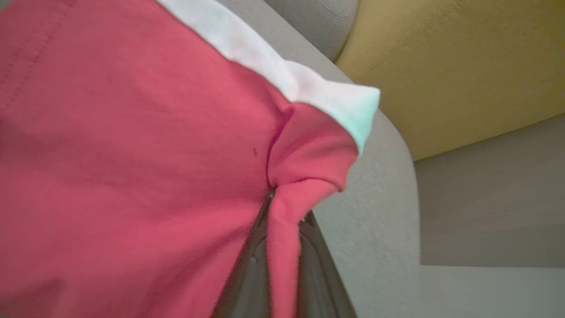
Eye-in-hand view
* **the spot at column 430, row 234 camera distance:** 0.48 meters.
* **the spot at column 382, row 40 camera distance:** 0.38 meters.
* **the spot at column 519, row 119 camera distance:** 0.35 meters.
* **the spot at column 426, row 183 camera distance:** 0.53 meters.
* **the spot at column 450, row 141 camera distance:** 0.44 meters.
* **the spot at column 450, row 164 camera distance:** 0.49 meters.
